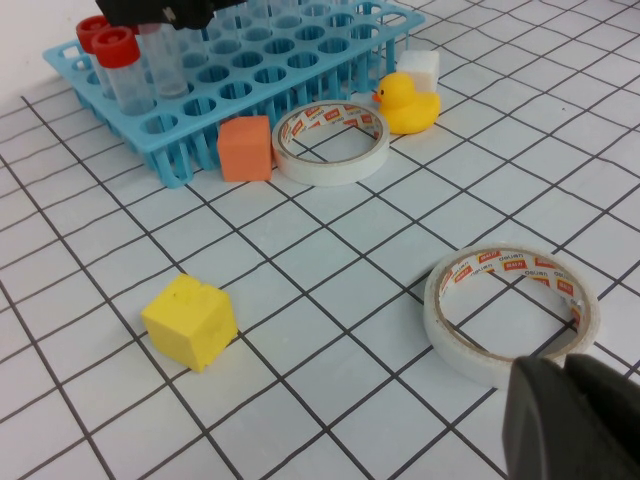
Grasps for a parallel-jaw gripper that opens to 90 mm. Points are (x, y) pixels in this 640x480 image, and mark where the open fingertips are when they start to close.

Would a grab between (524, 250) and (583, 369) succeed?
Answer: Yes

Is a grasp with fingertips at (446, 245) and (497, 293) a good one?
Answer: Yes

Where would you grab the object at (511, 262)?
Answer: [[408, 289], [465, 302]]

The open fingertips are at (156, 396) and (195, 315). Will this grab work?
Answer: No

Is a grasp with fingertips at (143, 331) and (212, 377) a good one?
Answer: Yes

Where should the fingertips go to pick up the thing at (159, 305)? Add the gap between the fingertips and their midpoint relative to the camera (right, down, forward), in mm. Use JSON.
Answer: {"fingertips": [[119, 350], [268, 322]], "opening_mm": 84, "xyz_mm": [-72, 51, 344]}

